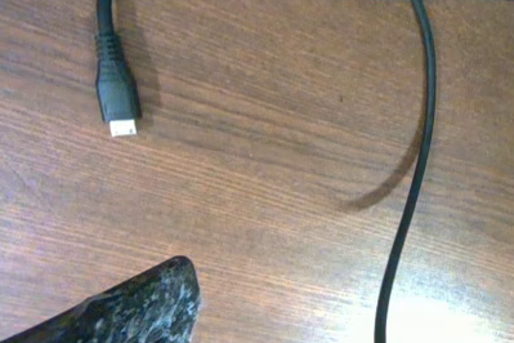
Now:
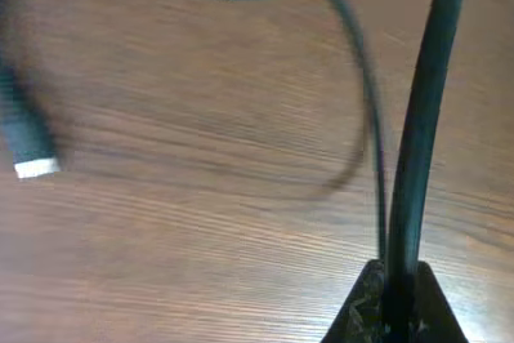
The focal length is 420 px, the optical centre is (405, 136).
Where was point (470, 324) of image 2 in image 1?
out of view
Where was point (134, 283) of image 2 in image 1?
[215, 250]
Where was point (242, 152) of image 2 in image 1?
[323, 133]
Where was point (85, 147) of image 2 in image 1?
[182, 117]
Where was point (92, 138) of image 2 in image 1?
[188, 109]
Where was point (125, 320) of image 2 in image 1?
[204, 284]
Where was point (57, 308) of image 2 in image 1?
[147, 266]
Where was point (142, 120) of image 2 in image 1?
[233, 95]
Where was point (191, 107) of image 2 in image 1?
[279, 85]
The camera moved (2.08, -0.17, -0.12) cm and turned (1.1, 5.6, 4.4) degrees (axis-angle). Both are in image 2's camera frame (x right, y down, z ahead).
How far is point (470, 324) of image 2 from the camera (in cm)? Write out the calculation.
In image 1: out of view, so can't triangulate
Depth by eye: about 30.0 cm
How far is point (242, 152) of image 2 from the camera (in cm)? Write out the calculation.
In image 1: (323, 133)
Lens distortion: small
With the camera's turn undone = (323, 133) rotated by (-1.1, -5.6, -4.4) degrees = (280, 149)
Disparity in x = 280 - 242 = 38 px
Pixels from centre = 280 - 405 = -125 px
Depth = (focal length * move right - pixels from centre * move ahead) / disparity = (420 * 2.08 - (-125) * (-0.12)) / 38 = (873.6 - 15) / 38 = 858.6 / 38 = 22.6 cm
